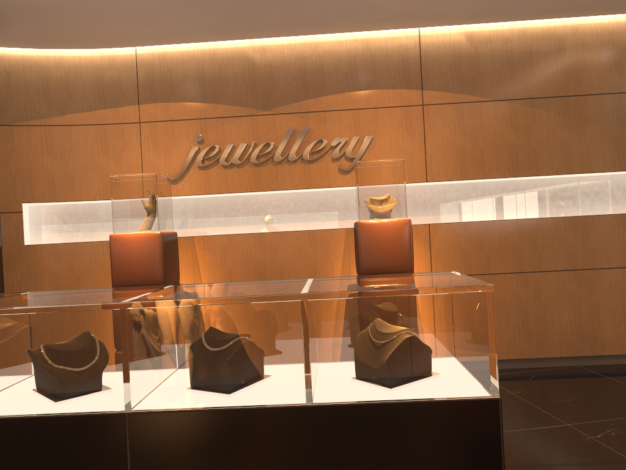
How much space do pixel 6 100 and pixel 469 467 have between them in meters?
5.26

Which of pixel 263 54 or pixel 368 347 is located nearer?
pixel 368 347

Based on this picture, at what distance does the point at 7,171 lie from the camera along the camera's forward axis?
17.0 ft

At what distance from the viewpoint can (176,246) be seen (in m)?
4.89

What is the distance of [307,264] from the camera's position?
5304 mm

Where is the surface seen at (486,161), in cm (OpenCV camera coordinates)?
(168, -71, 523)

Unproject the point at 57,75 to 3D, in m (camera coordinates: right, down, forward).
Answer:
(-2.50, -1.56, 5.30)

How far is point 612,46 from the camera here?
5.17 meters

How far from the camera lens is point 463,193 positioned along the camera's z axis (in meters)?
5.24

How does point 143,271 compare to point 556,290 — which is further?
point 556,290

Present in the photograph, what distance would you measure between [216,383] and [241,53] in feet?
13.7

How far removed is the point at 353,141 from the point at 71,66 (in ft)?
9.37

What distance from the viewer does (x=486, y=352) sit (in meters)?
1.79

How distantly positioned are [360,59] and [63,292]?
3.84 m

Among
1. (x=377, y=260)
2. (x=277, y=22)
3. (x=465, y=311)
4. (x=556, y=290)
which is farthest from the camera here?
(x=556, y=290)

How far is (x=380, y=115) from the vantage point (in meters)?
5.27

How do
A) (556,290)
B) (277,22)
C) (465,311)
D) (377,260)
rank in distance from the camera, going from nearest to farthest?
(465,311) → (377,260) → (277,22) → (556,290)

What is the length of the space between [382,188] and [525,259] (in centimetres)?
175

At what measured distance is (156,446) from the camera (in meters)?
1.83

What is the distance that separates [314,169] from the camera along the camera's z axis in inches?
208

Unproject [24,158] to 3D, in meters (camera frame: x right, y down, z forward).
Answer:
(-2.78, -0.73, 5.22)

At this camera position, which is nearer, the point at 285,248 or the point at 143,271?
the point at 143,271

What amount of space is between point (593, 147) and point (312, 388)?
4.52 m
